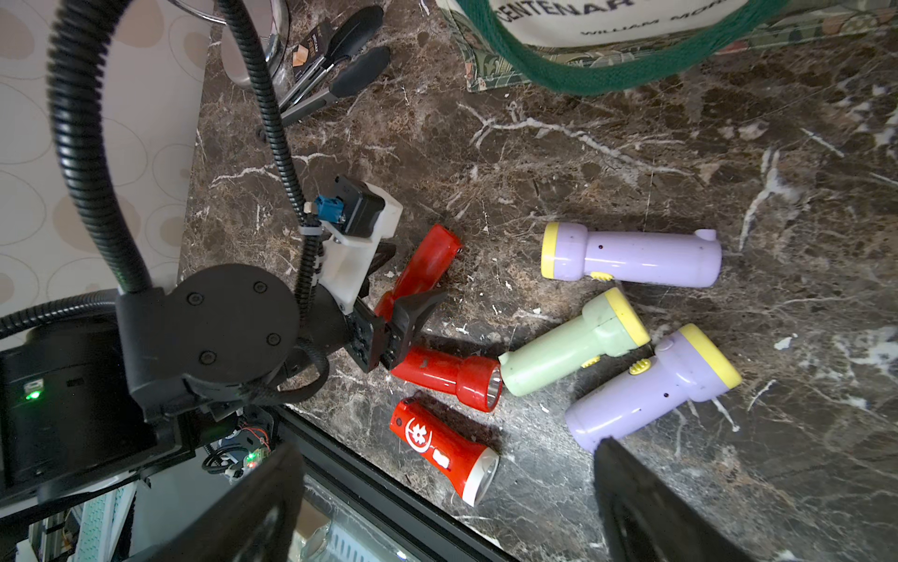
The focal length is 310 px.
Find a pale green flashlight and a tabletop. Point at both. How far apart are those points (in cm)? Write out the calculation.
Pale green flashlight: at (568, 358), depth ~ 25.7 cm
Tabletop: at (632, 146), depth ~ 27.0 cm
Gap across the image ~ 17.7 cm
Depth gap = 27.0 - 25.7 = 1.3 cm
Total distance = sqrt(gap across the image**2 + depth gap**2) = sqrt(17.7**2 + 1.3**2) = 17.7 cm
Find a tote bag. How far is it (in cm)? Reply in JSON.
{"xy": [544, 33], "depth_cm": 18.4}
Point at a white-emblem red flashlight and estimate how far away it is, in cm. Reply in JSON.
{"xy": [439, 450], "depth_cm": 30.7}
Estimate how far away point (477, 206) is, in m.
0.333
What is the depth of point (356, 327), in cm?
25.9
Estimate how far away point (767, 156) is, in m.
0.231
